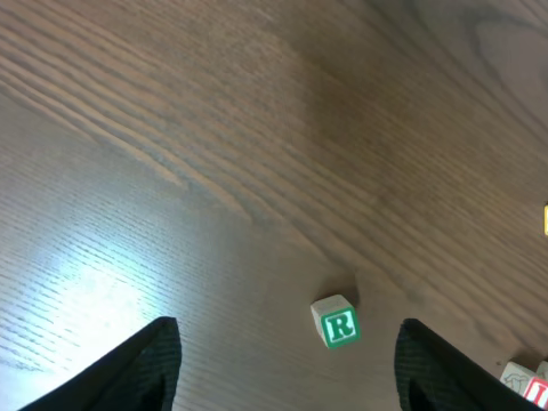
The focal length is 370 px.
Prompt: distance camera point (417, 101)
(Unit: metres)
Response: 0.327 metres.

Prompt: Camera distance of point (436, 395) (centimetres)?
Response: 7.1 centimetres.

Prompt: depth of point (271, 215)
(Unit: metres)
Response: 0.317 metres.

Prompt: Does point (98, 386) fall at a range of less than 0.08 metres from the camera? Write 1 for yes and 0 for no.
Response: 1

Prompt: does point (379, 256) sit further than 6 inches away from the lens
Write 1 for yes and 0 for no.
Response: 1

